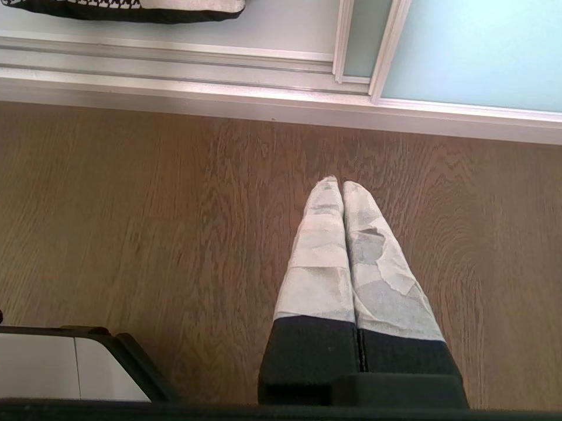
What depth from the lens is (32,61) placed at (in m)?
0.739

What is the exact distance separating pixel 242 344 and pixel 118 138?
1.513 ft

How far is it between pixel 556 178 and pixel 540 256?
164 millimetres

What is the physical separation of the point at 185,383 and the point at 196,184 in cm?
34.8

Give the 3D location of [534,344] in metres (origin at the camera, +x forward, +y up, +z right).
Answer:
(0.615, -0.232, 0.436)

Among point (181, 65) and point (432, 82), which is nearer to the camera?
point (432, 82)

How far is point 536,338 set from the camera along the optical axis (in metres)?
0.617

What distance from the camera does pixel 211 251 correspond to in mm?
685

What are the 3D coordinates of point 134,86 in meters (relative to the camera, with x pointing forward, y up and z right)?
(0.715, 0.230, -0.270)

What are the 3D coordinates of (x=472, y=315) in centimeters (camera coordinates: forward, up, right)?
(63.3, -18.3, 33.4)

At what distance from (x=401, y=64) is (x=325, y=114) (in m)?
0.183

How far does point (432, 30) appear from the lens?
0.501 metres

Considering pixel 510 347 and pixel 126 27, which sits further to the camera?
pixel 126 27

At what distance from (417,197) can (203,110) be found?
17.61 inches

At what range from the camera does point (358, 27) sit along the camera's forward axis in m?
0.561

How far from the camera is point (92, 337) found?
397 millimetres

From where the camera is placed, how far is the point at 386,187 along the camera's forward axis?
702 millimetres

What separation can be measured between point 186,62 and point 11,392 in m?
0.576

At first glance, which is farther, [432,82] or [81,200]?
[81,200]

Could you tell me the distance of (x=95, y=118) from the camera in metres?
0.773

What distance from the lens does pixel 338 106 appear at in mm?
694
